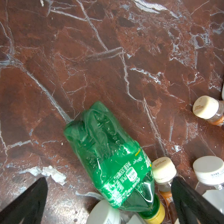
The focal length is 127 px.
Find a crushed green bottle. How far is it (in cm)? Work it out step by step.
Location: (105, 148)
Edge pixels: (91, 179), (139, 145)
Size in pixels = sqrt((139 - 91)^2 + (179 - 145)^2) = 59 px
Physical size ≈ 6.5 cm
Depth = focal length * physical size / size in pixels = 127 * 6.5 / 59 = 14.0 cm
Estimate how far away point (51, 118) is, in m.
0.164
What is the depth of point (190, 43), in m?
0.227
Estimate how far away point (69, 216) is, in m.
0.160
